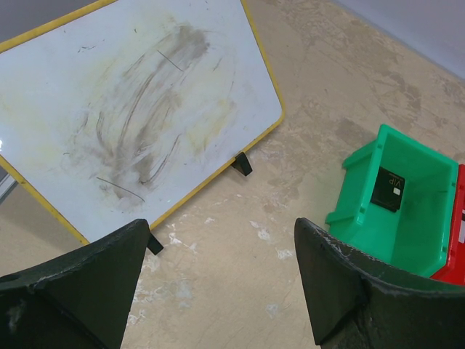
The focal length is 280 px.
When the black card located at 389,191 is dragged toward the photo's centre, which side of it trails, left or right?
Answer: right
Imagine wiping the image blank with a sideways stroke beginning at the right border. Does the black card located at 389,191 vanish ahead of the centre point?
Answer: yes
